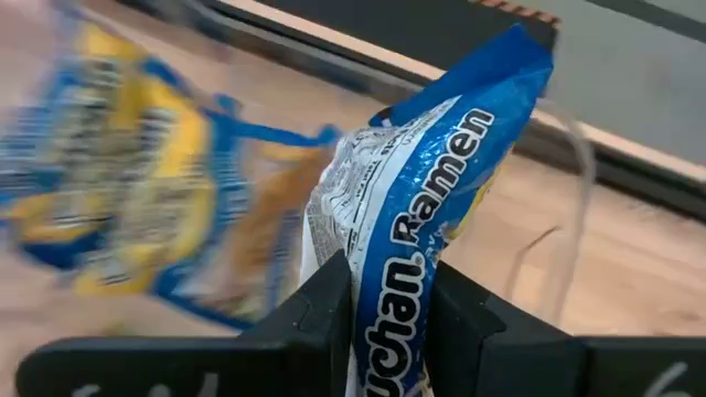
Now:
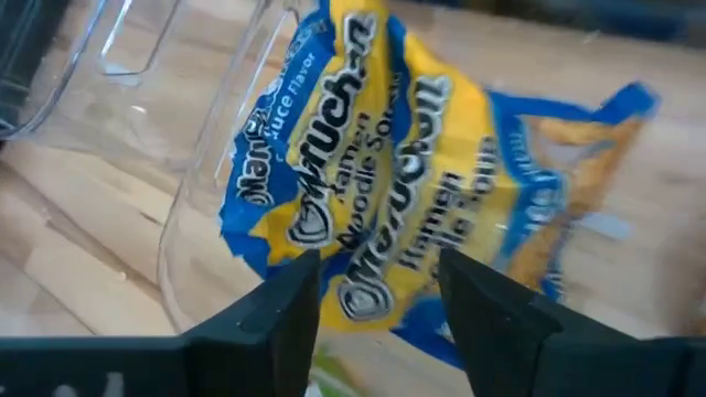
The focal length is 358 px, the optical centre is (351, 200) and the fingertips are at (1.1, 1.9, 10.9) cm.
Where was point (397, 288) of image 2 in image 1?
[133, 256]
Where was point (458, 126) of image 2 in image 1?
[177, 145]
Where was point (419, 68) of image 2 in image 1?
[157, 103]
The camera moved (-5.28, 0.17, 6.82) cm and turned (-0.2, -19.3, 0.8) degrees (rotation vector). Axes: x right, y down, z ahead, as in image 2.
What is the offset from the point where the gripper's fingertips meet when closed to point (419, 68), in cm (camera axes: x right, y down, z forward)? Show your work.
In image 1: (157, 103)
Lens distortion: small
Corrected for the turn = (157, 103) rotated by (0.2, 19.3, -0.8) degrees = (292, 114)
Shift in x = 292 - 419 = -127 px
Pixels from centre = 292 - 351 = -59 px
Depth = (focal length · move right - pixels from centre · move ahead) / shift = (358 · (-5.28) - (-59) · 6.82) / (-127) = (-1890.24 - (-402.38)) / (-127) = -1487.86 / (-127) = 11.7 cm
Right of the camera = (x - centre x) · depth / focal length = (419 - 351) · 11.7 / 358 = 2.2 cm
Down from the camera = (y - centre y) · depth / focal length = (68 - 200) · 11.7 / 358 = -4.3 cm
From the fingertips = (right, down, depth) - fingertips = (2.2, -4.3, 11.7) - (1.1, 1.9, 10.9) = (1.1, -6.2, 0.8) cm
Between the fingers? no
